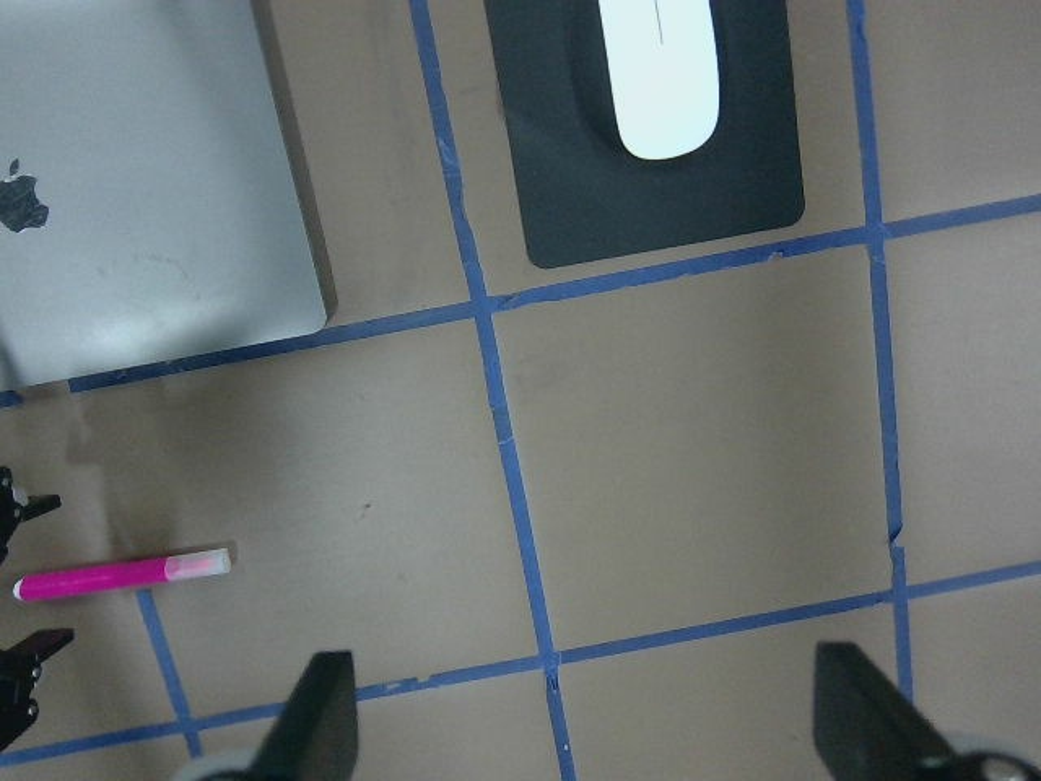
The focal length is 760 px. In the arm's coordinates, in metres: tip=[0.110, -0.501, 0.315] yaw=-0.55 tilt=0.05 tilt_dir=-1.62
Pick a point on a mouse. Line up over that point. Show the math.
Mouse: pixel (659, 41)
Where the gripper would land: (532, 407)
Gap right in the image ≈ 0.073 m
Gap up in the image ≈ 0.207 m
Image right, in the arm's axes = (cos(yaw), sin(yaw)) = (cos(-0.55), sin(-0.55)) = (0.853, -0.523)
Image up, in the arm's axes = (-sin(yaw), cos(yaw)) = (0.523, 0.853)
Move = gap right × image right + gap up × image up = 0.073 × (0.853, -0.523) + 0.207 × (0.523, 0.853) = (0.171, 0.138) m
Target = tip + move = (0.110, -0.501) + (0.171, 0.138) = (0.281, -0.363) m
Distance to move = √(0.171² + 0.138²) = 0.220 m
Lined up already (within 0.02 m)? 0.220 ≥ 0.02, so no
